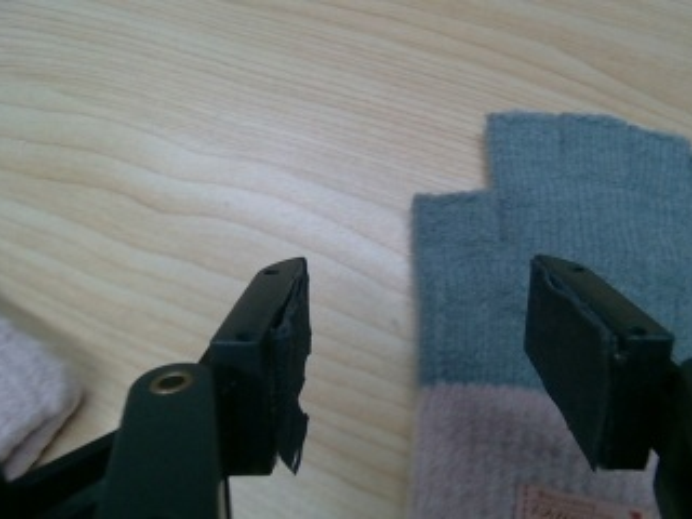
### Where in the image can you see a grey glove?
(591, 228)

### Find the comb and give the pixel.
No comb in view.

